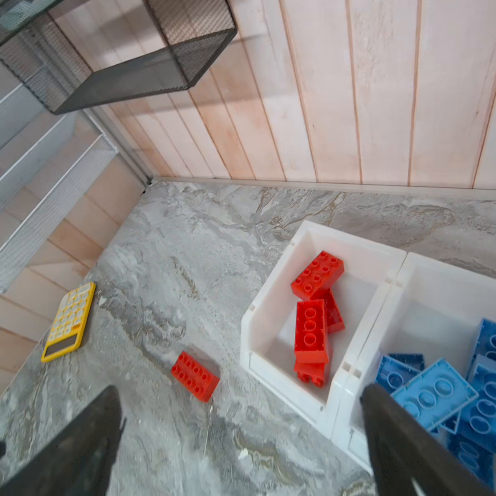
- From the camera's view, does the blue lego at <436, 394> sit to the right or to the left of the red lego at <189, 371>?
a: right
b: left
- a
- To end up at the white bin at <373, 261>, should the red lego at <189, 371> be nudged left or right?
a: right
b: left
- a
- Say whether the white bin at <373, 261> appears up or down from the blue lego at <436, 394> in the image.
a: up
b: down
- a
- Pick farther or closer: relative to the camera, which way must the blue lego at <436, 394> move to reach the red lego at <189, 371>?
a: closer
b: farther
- b
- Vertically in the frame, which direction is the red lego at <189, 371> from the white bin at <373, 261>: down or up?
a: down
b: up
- a
